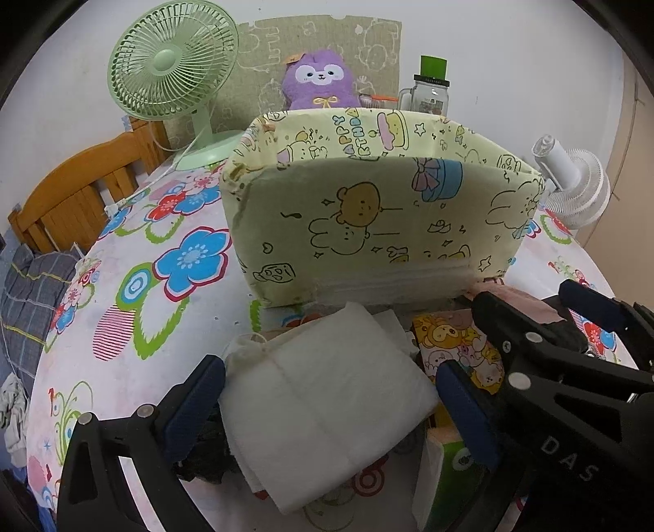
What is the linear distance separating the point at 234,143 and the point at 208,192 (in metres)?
0.163

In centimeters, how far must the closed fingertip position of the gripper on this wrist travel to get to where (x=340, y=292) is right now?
3.5

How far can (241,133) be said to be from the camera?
16.25 inches

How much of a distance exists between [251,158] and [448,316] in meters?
0.149

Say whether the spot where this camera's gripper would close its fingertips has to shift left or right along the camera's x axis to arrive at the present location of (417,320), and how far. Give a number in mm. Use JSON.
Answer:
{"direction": "right", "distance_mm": 50}

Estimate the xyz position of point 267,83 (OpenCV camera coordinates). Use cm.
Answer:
(-13.5, -43.9, 40.1)

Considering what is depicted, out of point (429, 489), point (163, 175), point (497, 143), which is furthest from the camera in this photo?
point (497, 143)

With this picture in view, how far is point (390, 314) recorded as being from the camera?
142 mm

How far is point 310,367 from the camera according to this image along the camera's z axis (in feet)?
0.342

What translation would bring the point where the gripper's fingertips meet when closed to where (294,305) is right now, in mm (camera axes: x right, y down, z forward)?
(-24, -22, 39)

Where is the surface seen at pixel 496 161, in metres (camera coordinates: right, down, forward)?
(0.130, -0.096, 0.146)

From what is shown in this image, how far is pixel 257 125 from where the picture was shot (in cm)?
16.5

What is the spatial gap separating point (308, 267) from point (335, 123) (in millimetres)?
158

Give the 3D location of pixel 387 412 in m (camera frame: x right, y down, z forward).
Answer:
(0.024, 0.052, 0.093)

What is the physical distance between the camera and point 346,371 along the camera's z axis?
0.339 ft

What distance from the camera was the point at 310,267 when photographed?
0.442 ft

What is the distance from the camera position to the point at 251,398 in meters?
0.095

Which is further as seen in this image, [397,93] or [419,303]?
[397,93]

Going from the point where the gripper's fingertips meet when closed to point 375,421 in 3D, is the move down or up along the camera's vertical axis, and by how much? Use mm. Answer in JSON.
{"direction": "down", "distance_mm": 20}

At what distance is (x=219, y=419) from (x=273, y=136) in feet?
0.740

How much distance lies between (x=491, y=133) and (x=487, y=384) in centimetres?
73.2

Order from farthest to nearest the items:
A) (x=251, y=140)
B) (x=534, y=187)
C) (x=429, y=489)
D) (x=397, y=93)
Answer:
(x=397, y=93) → (x=251, y=140) → (x=534, y=187) → (x=429, y=489)

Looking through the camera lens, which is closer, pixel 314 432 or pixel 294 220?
pixel 314 432

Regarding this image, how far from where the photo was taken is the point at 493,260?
0.157 m

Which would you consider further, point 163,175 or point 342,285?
point 163,175

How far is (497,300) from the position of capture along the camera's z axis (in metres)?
0.095

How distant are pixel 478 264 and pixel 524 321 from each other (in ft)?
0.294
